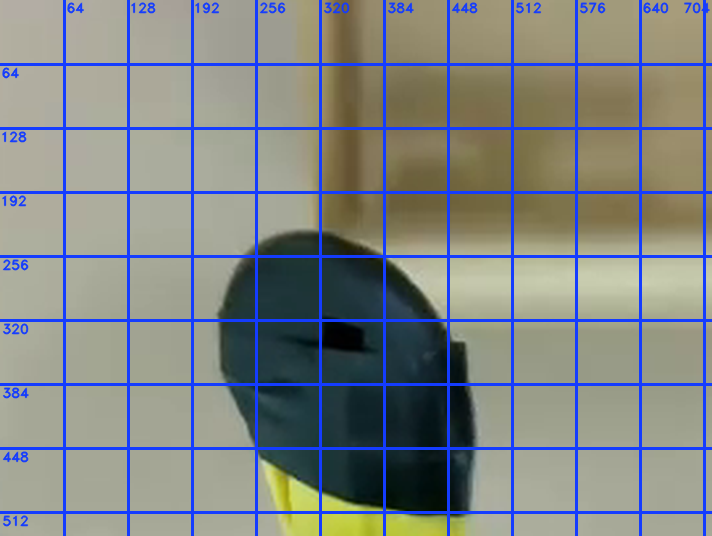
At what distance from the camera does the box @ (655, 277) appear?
21.7 centimetres

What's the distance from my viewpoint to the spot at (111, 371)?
33.1 centimetres

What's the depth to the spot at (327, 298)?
9.7 centimetres

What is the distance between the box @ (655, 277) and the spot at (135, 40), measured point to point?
18.0 centimetres

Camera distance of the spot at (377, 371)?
9.5 centimetres

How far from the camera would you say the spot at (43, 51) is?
30.0 centimetres

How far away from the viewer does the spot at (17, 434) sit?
34.1 centimetres

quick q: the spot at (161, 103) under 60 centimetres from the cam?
yep

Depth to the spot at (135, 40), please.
29.7 centimetres

